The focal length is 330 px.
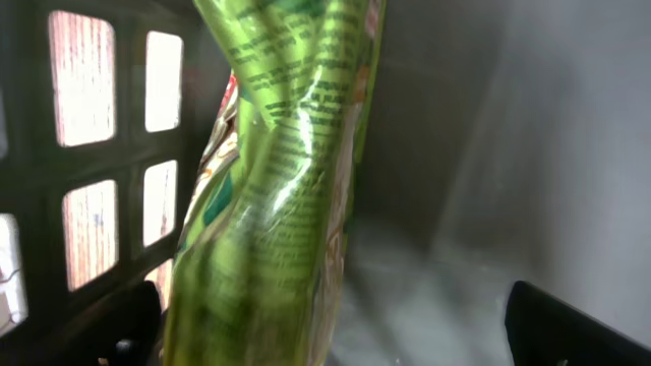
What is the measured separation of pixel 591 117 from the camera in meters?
0.09

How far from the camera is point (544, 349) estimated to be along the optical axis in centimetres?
7.1

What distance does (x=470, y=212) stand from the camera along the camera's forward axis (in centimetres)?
10.7

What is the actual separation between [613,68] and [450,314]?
0.296 ft

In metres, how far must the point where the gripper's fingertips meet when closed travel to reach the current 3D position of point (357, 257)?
0.03

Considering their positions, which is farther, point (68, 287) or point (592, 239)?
point (592, 239)

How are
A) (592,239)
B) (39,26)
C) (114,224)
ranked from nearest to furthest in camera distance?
(39,26), (114,224), (592,239)

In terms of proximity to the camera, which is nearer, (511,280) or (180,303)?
(180,303)

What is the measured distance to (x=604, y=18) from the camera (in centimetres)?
8.6

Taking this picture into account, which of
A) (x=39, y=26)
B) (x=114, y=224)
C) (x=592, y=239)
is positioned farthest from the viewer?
(x=592, y=239)

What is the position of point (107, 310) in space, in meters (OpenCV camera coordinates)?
(-0.051, 0.029, 0.076)

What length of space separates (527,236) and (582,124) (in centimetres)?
3.7

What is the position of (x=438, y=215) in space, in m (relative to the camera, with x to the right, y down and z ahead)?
(0.037, 0.010, 0.109)

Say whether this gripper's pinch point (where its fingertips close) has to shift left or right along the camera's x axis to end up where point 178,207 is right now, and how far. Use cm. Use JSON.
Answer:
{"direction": "left", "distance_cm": 4.6}

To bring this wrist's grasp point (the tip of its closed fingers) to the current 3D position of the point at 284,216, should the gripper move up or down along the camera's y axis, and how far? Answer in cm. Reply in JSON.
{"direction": "up", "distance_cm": 2.8}

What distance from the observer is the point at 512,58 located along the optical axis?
0.09m

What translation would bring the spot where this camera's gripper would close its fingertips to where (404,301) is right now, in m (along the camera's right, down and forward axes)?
(0.029, 0.009, 0.025)

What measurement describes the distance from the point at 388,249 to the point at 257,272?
0.06m

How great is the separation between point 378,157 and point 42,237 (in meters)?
0.09

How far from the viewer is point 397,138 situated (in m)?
0.10

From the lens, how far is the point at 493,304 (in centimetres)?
11.4

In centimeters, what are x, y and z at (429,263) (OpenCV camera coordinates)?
(3.6, 2.8, 11.5)

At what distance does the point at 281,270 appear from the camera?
6.3cm

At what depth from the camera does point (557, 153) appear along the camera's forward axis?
97 millimetres

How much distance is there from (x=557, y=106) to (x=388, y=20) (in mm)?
55

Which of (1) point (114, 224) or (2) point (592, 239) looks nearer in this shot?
(1) point (114, 224)

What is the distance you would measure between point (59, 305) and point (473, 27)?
12.4 cm
